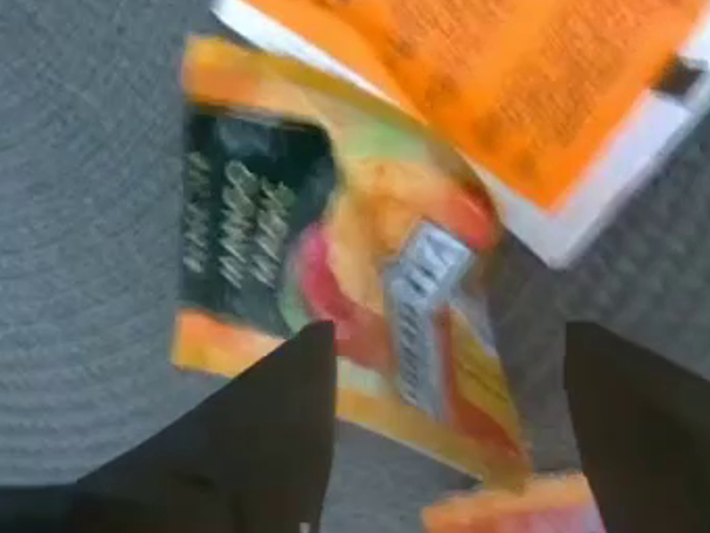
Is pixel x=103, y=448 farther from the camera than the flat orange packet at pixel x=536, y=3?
Yes
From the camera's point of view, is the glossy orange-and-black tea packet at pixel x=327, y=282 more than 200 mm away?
No
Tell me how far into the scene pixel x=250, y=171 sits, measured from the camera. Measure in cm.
12.2 cm
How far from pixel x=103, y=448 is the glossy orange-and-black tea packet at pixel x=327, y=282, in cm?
7.2 cm
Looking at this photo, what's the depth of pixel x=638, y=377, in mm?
82 mm
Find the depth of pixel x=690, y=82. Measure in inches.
4.0 in
